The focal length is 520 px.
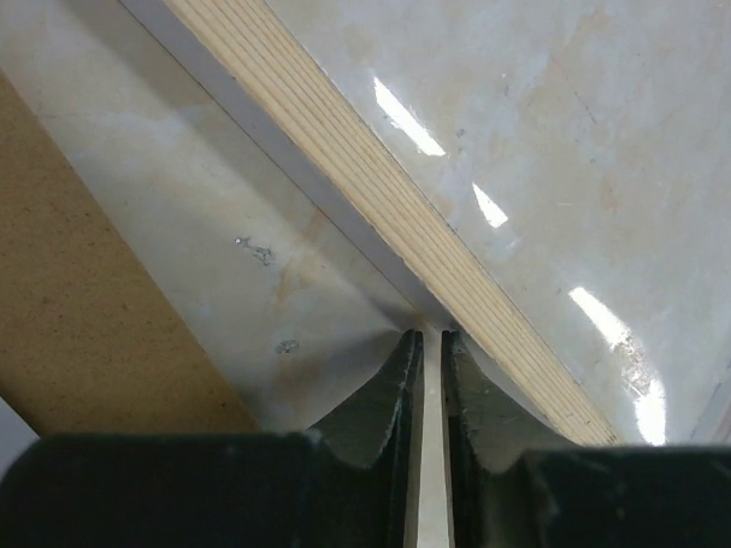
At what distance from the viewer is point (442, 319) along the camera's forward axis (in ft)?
0.489

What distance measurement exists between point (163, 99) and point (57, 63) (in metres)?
0.019

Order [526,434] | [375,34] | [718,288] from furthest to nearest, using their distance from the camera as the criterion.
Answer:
[718,288] → [375,34] → [526,434]

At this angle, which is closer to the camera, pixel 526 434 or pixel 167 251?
pixel 526 434

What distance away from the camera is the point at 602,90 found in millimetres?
177

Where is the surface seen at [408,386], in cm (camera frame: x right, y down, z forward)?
(0.9, 2.2, 10.0)

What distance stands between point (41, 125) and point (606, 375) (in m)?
0.196

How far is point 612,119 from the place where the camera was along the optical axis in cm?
18.1

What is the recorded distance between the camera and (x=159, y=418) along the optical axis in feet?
0.399

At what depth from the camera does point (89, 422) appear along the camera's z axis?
11.6cm

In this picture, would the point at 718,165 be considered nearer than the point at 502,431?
No

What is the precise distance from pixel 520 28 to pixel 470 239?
0.221 feet

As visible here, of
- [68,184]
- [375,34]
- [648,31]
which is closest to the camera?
[68,184]

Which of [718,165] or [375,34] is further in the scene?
[718,165]

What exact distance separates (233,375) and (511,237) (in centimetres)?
9.4

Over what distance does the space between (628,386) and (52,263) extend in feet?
0.670

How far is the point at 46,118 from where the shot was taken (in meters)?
0.107

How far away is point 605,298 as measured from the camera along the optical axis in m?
0.193

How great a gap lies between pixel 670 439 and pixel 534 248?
0.449ft

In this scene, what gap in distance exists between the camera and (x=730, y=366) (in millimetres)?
249

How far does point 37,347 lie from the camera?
109 millimetres

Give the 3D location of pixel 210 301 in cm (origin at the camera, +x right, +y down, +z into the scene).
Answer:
(-3.5, 0.6, 12.5)

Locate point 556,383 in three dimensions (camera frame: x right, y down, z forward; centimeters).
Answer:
(6.3, 3.6, 16.4)
